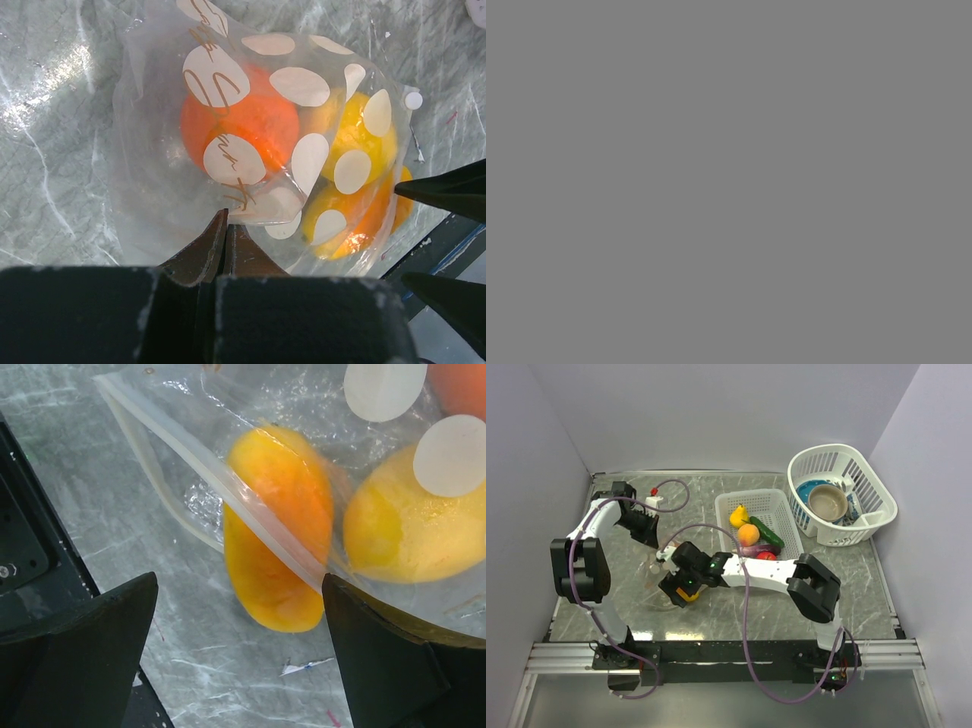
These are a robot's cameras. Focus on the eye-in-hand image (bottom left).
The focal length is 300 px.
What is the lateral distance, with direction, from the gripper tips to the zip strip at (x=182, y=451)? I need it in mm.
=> left: 40 millimetres
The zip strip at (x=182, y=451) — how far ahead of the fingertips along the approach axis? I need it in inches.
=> about 3.7 inches
